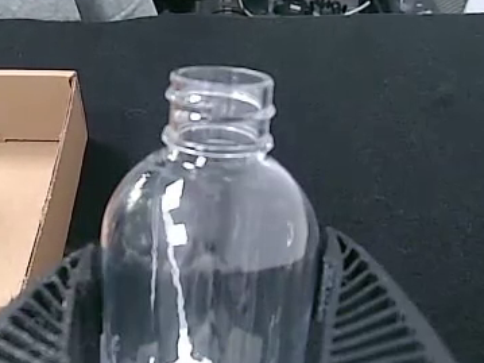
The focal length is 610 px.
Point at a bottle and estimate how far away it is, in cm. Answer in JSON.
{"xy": [210, 227], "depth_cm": 11.3}
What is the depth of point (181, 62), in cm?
42.3
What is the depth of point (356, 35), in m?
0.440
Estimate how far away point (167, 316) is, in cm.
11.5
